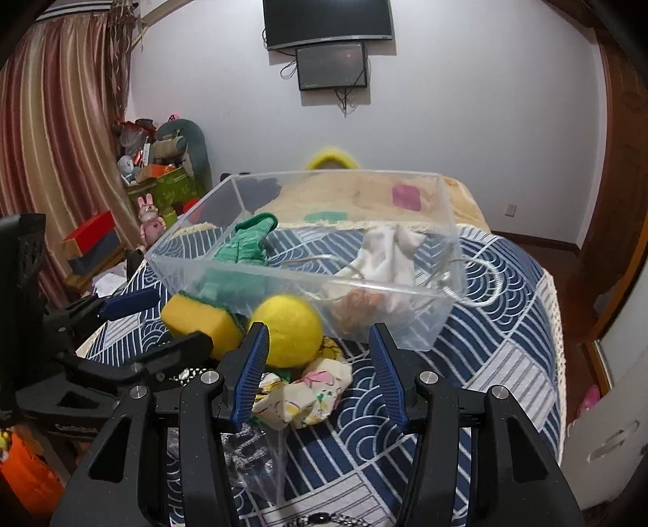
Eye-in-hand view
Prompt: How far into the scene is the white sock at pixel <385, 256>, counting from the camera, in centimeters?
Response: Approximately 17.6 centimeters.

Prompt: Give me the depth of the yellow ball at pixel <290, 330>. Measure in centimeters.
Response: That's 14.5 centimeters.

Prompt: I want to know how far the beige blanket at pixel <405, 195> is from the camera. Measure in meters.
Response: Roughly 0.248 meters.

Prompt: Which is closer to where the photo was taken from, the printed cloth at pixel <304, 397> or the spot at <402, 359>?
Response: It looks like the spot at <402, 359> is nearer.

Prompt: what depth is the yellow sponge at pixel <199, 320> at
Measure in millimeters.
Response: 151 millimeters from the camera.

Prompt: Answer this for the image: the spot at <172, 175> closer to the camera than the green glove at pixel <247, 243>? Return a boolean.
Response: False

